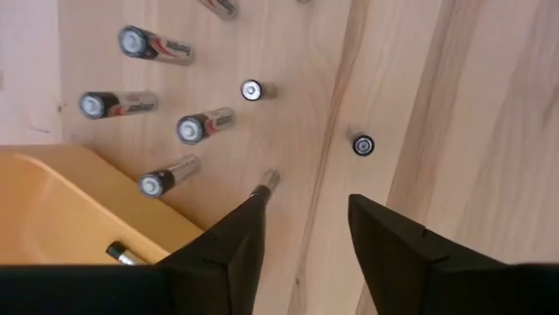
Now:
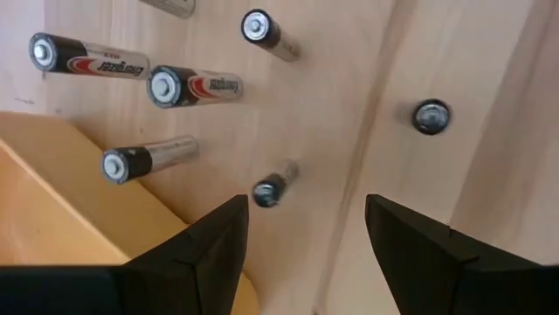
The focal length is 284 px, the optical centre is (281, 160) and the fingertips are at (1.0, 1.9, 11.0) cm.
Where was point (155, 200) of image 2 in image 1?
[165, 206]
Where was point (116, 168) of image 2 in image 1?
[153, 187]
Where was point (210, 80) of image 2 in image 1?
[216, 120]
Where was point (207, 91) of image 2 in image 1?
[215, 128]
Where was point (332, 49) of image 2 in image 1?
[300, 90]
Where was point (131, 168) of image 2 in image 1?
[164, 186]
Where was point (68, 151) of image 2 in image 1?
[98, 173]
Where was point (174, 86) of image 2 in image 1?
[197, 130]
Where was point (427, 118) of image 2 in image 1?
[361, 146]
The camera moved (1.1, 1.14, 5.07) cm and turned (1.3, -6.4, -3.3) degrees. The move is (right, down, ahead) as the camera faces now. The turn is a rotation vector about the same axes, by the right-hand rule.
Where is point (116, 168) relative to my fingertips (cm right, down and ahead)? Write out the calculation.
Match in image 1: (153, 187)
Lens distortion: small
With the camera's turn undone = (153, 187) rotated by (-1.3, 6.4, 3.3) degrees = (188, 186)
Disparity in x = 188 - 116 = 72 px
Pixels from centre = 188 - 281 = -93 px
Depth = (focal length * move right - pixels from centre * move ahead) / disparity = (284 * 1.1 - (-93) * 5.07) / 72 = (312.4 - (-471.51)) / 72 = 783.91 / 72 = 10.9 cm
Right of the camera = (x - centre x) * depth / focal length = (116 - 281) * 10.9 / 284 = -6.3 cm
Down from the camera = (y - centre y) * depth / focal length = (168 - 160) * 10.9 / 284 = 0.3 cm
From the fingertips = (right, down, depth) - fingertips = (-6.3, 0.3, 10.9) - (1.0, 1.9, 11.0) = (-7.3, -1.6, -0.1) cm
Between the fingers? no
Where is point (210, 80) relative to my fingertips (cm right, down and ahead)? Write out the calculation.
Match in image 1: (216, 120)
Lens distortion: small
With the camera's turn undone = (216, 120) rotated by (-1.3, 6.4, 3.3) degrees = (251, 125)
Disparity in y = 125 - 80 = 45 px
Pixels from centre = 125 - 160 = -35 px
Depth = (focal length * move down - pixels from centre * move ahead) / disparity = (284 * 1.14 - (-35) * 5.07) / 45 = (323.76 - (-177.45)) / 45 = 501.21 / 45 = 11.1 cm
Right of the camera = (x - centre x) * depth / focal length = (210 - 281) * 11.1 / 284 = -2.8 cm
Down from the camera = (y - centre y) * depth / focal length = (80 - 160) * 11.1 / 284 = -3.1 cm
From the fingertips = (right, down, depth) - fingertips = (-2.8, -3.1, 11.1) - (1.0, 1.9, 11.0) = (-3.8, -5.0, 0.1) cm
Between the fingers? no
